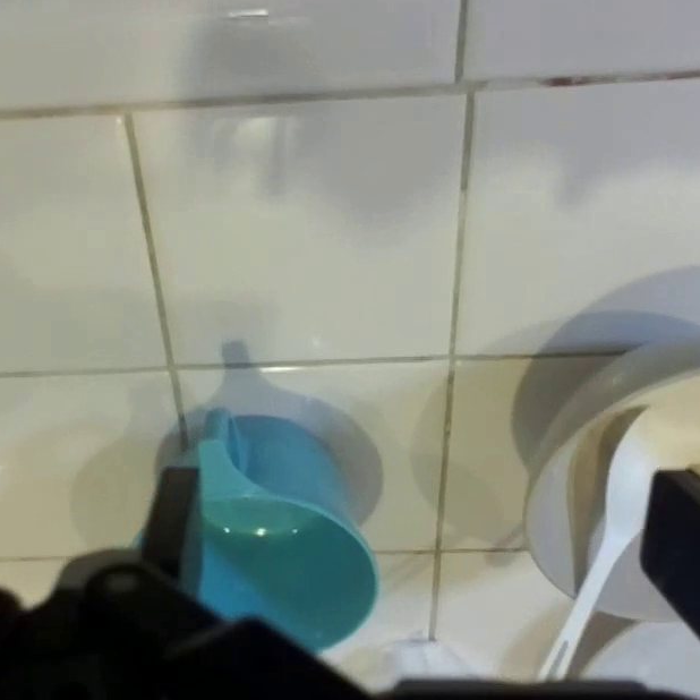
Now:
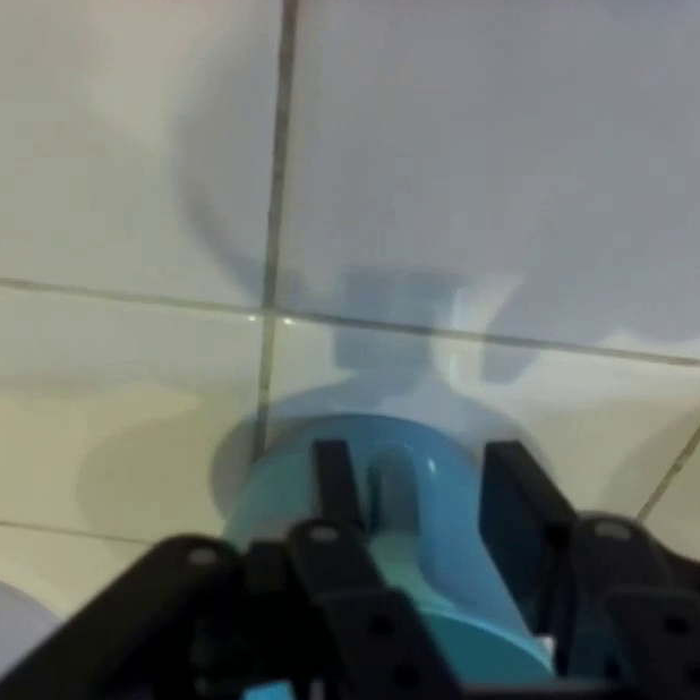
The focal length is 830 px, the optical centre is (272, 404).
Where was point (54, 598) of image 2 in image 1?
hidden
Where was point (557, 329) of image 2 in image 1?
[338, 350]
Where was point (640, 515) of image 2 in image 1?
[441, 472]
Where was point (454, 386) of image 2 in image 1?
[293, 394]
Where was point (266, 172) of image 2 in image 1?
[152, 286]
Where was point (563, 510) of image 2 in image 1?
on the gripper
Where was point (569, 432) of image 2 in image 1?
[372, 417]
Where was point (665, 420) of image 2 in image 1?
[424, 399]
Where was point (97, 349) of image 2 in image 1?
[77, 410]
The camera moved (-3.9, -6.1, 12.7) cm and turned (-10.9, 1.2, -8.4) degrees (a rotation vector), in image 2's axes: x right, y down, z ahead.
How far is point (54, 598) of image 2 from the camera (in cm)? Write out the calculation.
Same point in image 1: hidden, so can't triangulate
Estimated depth: about 32.0 cm
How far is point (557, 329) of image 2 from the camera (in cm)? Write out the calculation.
Same point in image 1: (338, 350)
Lens distortion: small
With the camera's turn undone = (338, 350) rotated by (10.9, -1.2, 8.4) degrees = (341, 198)
Disparity in x = 341 - 557 = -216 px
Pixels from centre = 341 - 272 = 69 px
Depth = (focal length * move right - pixels from centre * move ahead) / disparity = (830 * (-3.9) - 69 * 12.7) / (-216) = (-3237 - 876.3) / (-216) = -4113.3 / (-216) = 19.0 cm
